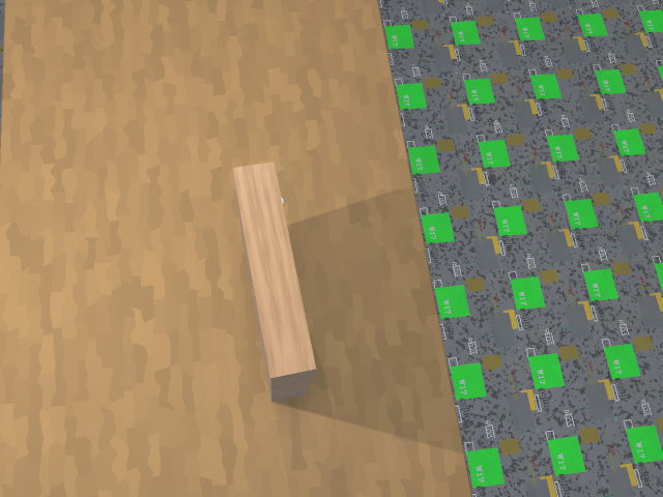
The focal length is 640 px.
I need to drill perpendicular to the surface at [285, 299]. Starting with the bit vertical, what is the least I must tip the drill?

around 0 degrees

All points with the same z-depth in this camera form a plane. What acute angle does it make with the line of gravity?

around 70 degrees

